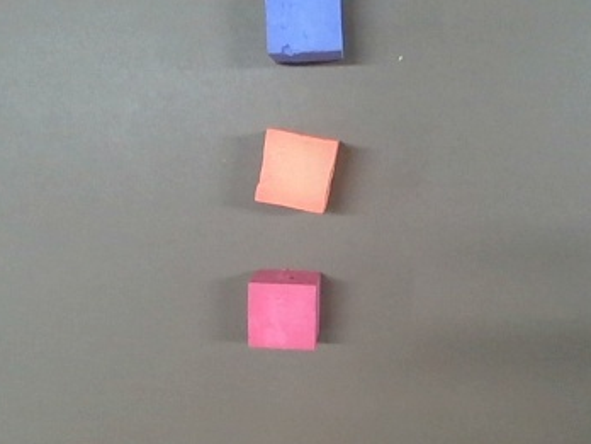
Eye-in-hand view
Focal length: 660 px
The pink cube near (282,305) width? 6.1 centimeters.
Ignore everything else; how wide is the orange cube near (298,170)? 6.0 centimeters.
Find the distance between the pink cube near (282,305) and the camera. 57.5 centimeters.
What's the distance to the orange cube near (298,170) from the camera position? 55.2 centimeters.
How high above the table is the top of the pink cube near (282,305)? 5.8 centimeters.
